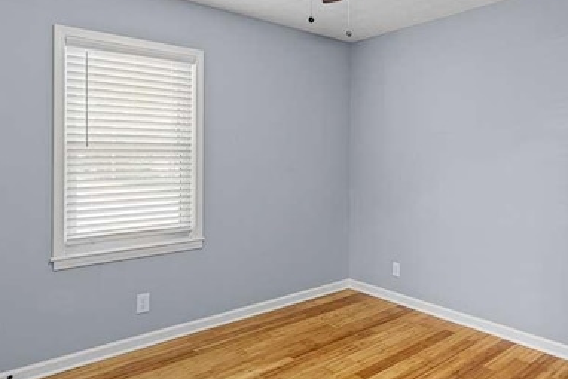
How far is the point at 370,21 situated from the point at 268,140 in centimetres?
140

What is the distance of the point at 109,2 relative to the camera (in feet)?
10.0

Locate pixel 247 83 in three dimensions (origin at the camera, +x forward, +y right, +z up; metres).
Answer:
(3.69, -0.29, 0.91)

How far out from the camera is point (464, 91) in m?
3.34

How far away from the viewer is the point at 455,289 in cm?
350

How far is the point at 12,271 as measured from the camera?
285 cm

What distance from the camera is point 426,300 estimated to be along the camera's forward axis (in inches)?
147

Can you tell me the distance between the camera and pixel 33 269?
291 cm

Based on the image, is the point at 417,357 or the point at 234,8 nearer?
the point at 417,357

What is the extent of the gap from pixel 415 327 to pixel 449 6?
261 centimetres

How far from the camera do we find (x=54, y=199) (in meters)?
2.93

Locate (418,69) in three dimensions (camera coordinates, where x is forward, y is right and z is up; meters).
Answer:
(3.69, 1.23, 1.10)

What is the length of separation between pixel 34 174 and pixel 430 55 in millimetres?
3096

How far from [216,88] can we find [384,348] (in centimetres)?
239

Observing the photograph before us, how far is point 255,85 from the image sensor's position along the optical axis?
3.73 meters

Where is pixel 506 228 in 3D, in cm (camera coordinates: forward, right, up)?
(311, 172, -30)

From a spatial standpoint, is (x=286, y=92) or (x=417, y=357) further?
(x=286, y=92)

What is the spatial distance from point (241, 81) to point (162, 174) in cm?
101

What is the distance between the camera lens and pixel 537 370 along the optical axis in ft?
8.75

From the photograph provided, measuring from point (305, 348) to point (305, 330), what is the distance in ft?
1.00

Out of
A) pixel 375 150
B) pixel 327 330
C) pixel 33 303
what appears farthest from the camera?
pixel 375 150

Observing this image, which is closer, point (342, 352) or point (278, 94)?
point (342, 352)

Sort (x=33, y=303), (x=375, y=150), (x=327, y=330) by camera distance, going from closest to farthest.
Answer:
(x=33, y=303)
(x=327, y=330)
(x=375, y=150)
